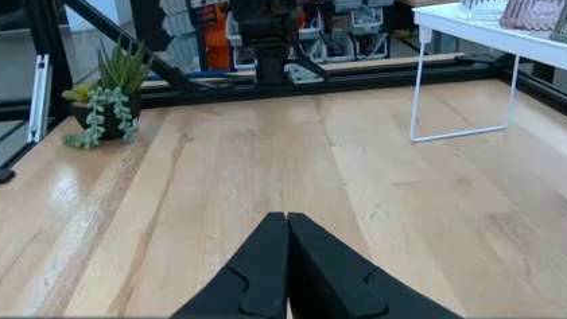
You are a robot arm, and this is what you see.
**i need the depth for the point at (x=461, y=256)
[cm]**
35.3 cm

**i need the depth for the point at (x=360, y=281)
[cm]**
7.1 cm

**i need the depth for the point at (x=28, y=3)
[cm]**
64.0 cm

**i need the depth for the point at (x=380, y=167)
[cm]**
49.2 cm

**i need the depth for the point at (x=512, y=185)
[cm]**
44.3 cm

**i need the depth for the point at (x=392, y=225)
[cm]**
39.3 cm

